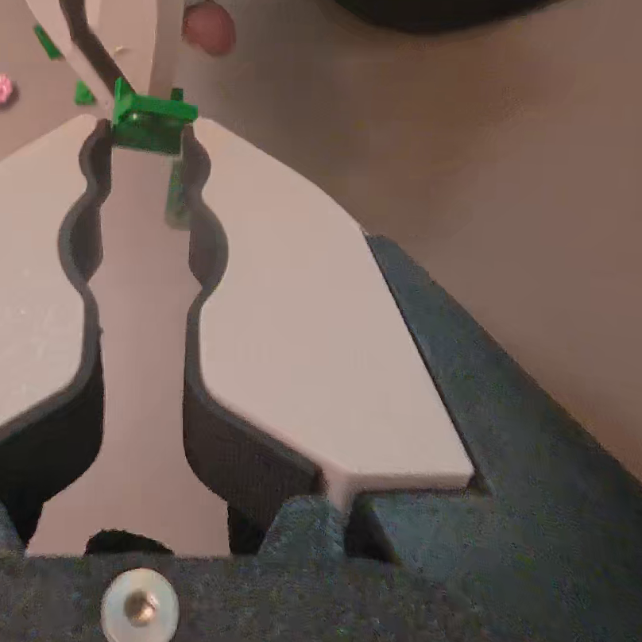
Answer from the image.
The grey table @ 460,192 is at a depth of 223 millimetres.
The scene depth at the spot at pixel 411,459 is 74 millimetres.
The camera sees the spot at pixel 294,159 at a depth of 229 millimetres.
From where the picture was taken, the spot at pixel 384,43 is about 237 millimetres away.
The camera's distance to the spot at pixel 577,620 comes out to 67 millimetres.
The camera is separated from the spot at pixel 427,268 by 219 millimetres.
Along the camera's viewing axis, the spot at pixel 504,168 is 224 millimetres out.
